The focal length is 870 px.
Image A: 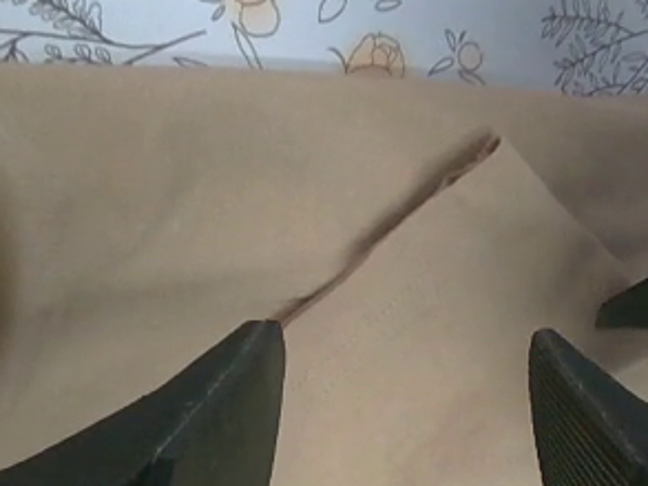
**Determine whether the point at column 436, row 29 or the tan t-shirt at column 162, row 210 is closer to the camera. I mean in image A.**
Weighing the point at column 436, row 29 against the tan t-shirt at column 162, row 210 for camera distance, the nearer is the tan t-shirt at column 162, row 210.

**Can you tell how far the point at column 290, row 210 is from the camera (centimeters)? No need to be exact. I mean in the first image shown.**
The point at column 290, row 210 has a depth from the camera of 21 cm.

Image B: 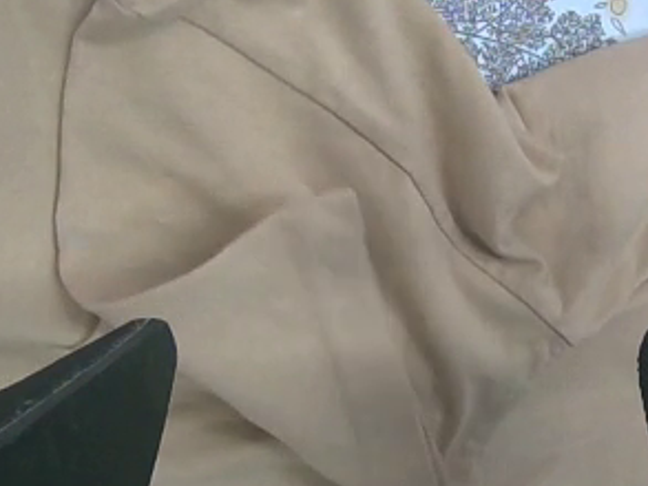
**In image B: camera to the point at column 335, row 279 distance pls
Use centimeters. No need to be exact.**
From the lens, the point at column 335, row 279 is about 30 cm away.

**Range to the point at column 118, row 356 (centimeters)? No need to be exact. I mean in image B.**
The point at column 118, row 356 is at a depth of 13 cm.

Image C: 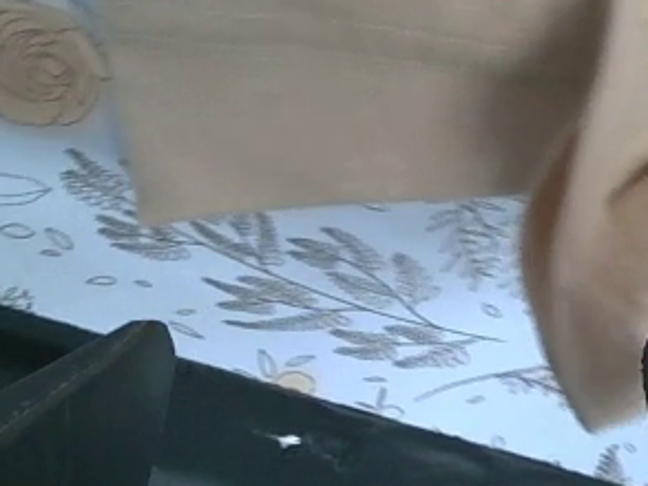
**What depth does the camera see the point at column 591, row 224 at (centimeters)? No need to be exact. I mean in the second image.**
The point at column 591, row 224 lies at roughly 33 cm from the camera.

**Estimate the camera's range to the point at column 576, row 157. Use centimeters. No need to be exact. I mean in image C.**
The range from the camera to the point at column 576, row 157 is 17 cm.

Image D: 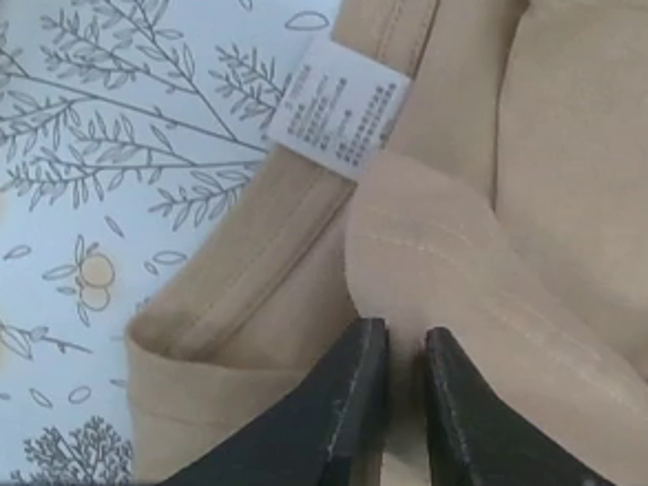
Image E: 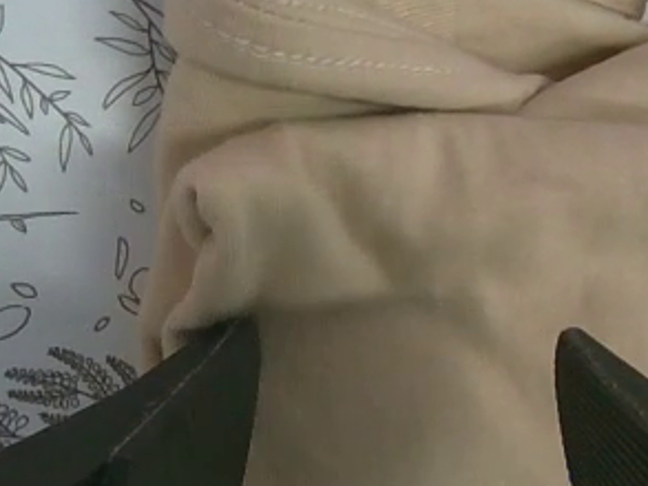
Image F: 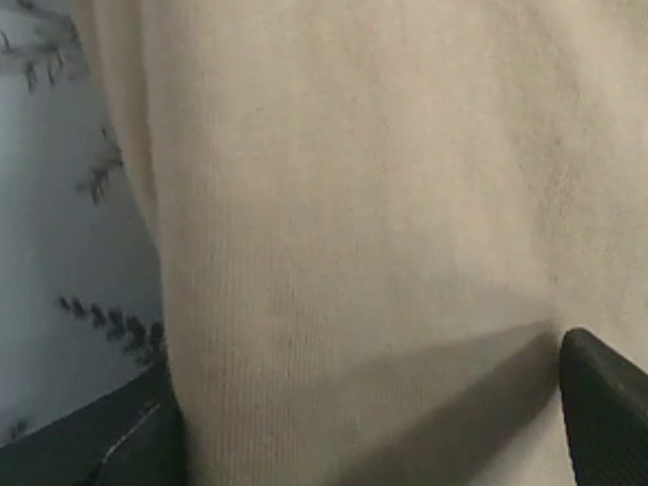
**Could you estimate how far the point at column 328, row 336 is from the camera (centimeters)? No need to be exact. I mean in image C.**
Measured from the camera, the point at column 328, row 336 is 22 cm away.

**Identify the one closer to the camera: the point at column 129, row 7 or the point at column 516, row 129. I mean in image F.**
Checking the point at column 129, row 7 against the point at column 516, row 129, the one with less depth is the point at column 129, row 7.

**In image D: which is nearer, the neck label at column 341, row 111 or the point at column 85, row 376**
In the comparison between the neck label at column 341, row 111 and the point at column 85, row 376, the closer to the camera is the neck label at column 341, row 111.

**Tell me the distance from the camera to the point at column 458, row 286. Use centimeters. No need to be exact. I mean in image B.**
The distance between the camera and the point at column 458, row 286 comes out to 32 cm.

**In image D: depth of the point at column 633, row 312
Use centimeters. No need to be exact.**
The distance from the camera to the point at column 633, row 312 is 23 cm.

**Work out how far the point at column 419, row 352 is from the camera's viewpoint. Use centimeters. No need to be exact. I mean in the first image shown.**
Along the camera's viewing axis, the point at column 419, row 352 is 23 cm out.

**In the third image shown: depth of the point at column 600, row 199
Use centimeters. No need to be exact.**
From the lens, the point at column 600, row 199 is about 17 cm away.

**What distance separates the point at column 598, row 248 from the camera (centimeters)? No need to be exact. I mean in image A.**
The camera is separated from the point at column 598, row 248 by 24 cm.

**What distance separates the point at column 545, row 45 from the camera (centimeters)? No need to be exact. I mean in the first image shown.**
From where the picture was taken, the point at column 545, row 45 is about 24 cm away.

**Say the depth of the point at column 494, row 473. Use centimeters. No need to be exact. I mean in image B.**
The point at column 494, row 473 has a depth from the camera of 35 cm.

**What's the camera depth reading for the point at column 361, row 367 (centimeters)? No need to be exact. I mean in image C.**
The point at column 361, row 367 sits 22 cm from the camera.

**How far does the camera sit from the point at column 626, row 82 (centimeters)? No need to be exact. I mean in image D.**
The point at column 626, row 82 sits 22 cm from the camera.

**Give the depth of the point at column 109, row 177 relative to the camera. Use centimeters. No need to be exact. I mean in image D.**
From the lens, the point at column 109, row 177 is about 25 cm away.

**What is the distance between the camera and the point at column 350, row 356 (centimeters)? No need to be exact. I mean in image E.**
The point at column 350, row 356 appears at a camera distance of 16 cm.

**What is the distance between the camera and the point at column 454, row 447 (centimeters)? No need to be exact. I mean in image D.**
From where the picture was taken, the point at column 454, row 447 is about 9 cm away.

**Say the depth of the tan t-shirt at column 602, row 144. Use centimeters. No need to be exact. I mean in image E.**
Along the camera's viewing axis, the tan t-shirt at column 602, row 144 is 17 cm out.

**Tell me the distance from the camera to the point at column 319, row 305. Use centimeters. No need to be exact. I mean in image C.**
The scene depth at the point at column 319, row 305 is 21 cm.

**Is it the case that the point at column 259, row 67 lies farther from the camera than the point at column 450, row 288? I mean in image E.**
no

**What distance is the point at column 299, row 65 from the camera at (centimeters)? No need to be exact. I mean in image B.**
Along the camera's viewing axis, the point at column 299, row 65 is 28 cm out.

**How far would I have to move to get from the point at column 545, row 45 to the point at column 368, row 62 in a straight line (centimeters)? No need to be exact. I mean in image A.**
The point at column 545, row 45 and the point at column 368, row 62 sit about 6 cm from each other.

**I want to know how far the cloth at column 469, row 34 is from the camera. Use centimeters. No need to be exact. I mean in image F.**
The camera is separated from the cloth at column 469, row 34 by 13 cm.

